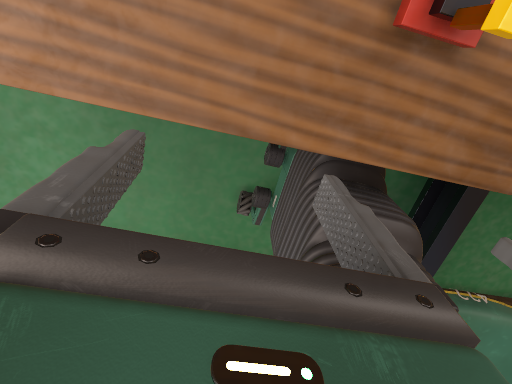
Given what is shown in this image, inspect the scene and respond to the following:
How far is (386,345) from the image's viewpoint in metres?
0.06

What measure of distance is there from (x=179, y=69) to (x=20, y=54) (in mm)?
247

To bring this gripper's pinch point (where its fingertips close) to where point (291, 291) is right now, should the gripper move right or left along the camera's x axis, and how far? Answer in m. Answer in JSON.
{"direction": "right", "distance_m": 0.021}

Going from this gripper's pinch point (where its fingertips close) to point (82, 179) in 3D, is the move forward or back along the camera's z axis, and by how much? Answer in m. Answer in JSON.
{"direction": "back", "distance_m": 0.078}

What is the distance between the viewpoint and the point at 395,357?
0.06 meters

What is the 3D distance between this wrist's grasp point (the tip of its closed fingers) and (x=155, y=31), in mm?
401

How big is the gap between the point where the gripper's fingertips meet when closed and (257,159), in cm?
123.6

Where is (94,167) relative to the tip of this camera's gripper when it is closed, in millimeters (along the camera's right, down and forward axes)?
(-51, 3, -68)

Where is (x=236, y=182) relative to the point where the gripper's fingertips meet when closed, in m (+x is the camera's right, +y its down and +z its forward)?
(-0.084, -0.034, 1.274)

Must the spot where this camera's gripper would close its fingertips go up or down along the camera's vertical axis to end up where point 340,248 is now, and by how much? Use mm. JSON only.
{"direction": "down", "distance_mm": 41}

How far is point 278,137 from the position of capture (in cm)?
56.3

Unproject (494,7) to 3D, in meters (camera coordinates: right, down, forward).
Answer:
(0.290, -0.224, 0.358)

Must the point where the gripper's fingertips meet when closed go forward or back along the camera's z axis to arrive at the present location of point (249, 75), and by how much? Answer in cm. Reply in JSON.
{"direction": "forward", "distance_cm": 32.4}

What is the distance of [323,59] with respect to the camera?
0.51m

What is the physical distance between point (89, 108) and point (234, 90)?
100.6 centimetres

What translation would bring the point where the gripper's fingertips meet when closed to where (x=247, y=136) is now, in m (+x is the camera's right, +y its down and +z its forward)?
(-0.003, -0.092, 0.373)

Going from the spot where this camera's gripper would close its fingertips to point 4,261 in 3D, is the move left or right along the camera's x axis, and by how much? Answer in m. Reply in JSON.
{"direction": "left", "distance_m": 0.034}

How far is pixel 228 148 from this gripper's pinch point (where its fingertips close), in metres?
1.21

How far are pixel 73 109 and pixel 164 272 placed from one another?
4.753ft

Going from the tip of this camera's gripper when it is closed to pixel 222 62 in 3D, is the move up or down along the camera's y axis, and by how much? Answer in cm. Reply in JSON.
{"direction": "up", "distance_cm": 20.5}
